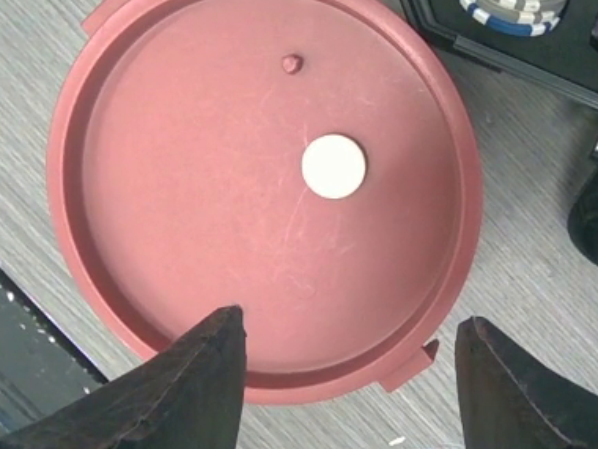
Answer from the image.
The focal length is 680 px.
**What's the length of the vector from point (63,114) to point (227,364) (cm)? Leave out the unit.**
13.6

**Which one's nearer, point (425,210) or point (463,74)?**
point (425,210)

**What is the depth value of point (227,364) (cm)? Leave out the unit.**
12.8

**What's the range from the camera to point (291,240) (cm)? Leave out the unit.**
23.2

